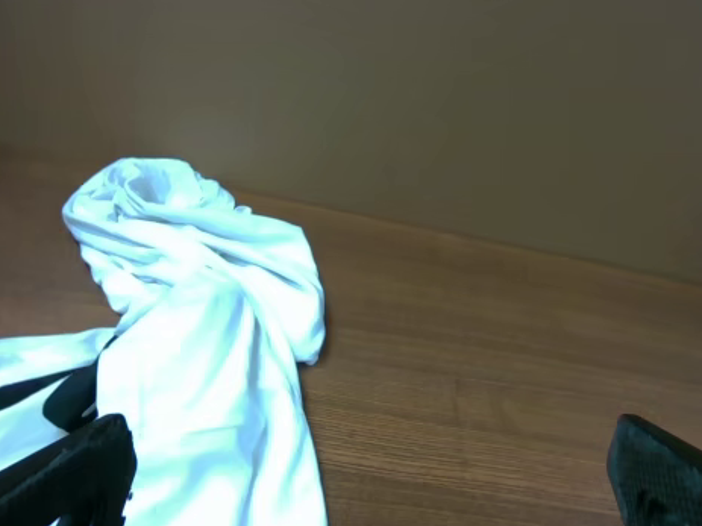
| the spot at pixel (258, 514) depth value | 0.246 m. |
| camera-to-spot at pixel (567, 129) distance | 0.546 m. |
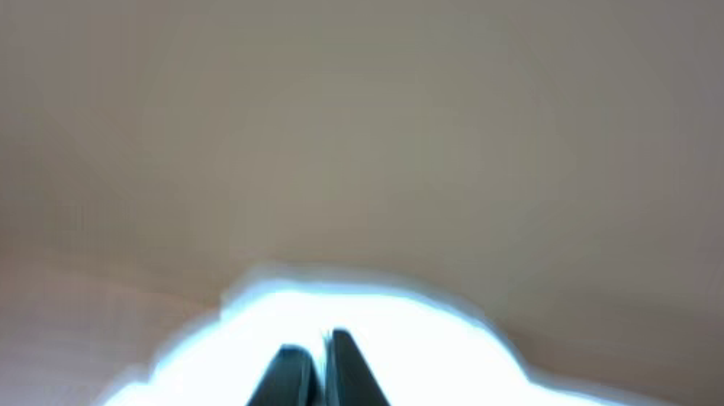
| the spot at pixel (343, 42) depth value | 0.300 m. |
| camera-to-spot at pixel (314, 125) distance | 0.353 m. |
